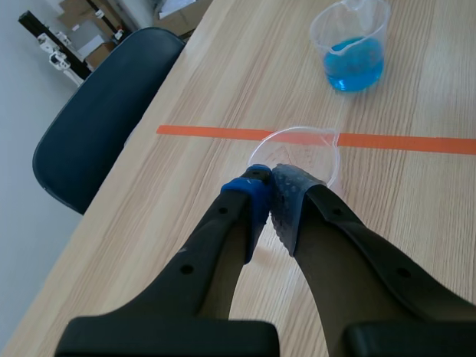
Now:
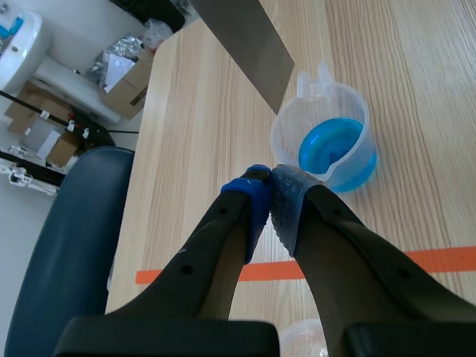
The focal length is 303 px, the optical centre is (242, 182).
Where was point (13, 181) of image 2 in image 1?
[52, 62]
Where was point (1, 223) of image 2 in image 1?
[29, 95]
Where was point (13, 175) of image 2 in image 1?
[54, 55]
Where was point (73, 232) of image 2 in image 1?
[116, 86]
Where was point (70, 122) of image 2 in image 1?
[119, 30]
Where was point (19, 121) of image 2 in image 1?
[70, 15]
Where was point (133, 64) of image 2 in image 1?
[194, 1]
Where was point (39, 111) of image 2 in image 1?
[96, 9]
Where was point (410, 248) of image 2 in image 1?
[380, 133]
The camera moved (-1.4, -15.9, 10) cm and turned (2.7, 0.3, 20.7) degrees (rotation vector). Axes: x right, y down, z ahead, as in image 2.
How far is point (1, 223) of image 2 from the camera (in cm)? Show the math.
Match in image 1: (29, 95)
Lens distortion: small
Without the rotation = (29, 95) rotated by (-2.7, -0.3, -20.7) degrees = (14, 190)
Parallax in y = 190 - 223 = -33 px
Pixels from centre = 190 - 182 = 8 px
Depth = (focal length * move down - pixels from centre * move ahead) / parallax = (303 * (-15.9) - 8 * 10) / (-33) = (-4817.7 - 80) / (-33) = -4897.7 / (-33) = 148.4 cm
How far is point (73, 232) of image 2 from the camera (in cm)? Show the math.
Match in image 1: (116, 86)
Lens distortion: small
Without the rotation = (116, 86) rotated by (-2.7, -0.3, -20.7) degrees = (92, 151)
Parallax in y = 151 - 232 = -81 px
Pixels from centre = 151 - 182 = -31 px
Depth = (focal length * move down - pixels from centre * move ahead) / parallax = (303 * (-15.9) - (-31) * 10) / (-81) = (-4817.7 - (-310)) / (-81) = -4507.7 / (-81) = 55.7 cm
